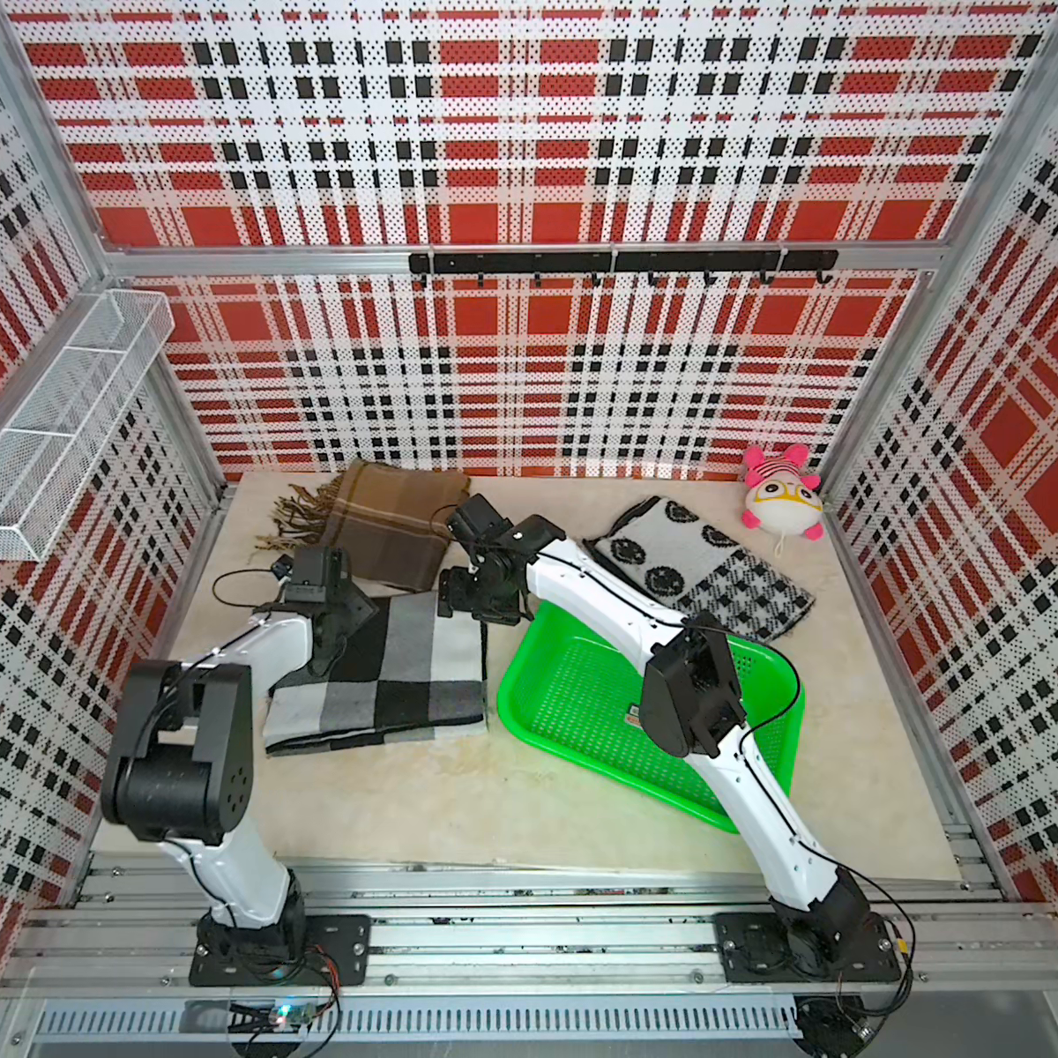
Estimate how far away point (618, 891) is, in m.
0.818
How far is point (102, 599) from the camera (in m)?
0.937
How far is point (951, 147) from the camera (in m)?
0.827
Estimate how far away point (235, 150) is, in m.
0.817
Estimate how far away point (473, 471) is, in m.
1.277
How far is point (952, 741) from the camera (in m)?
0.945
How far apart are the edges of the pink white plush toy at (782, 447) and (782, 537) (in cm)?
19.4
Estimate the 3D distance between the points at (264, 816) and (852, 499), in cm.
112.5
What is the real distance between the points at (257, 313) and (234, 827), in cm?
77.7
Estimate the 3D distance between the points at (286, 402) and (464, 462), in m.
0.346
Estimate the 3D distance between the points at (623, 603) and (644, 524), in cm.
48.9
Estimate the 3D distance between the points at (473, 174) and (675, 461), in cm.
65.2
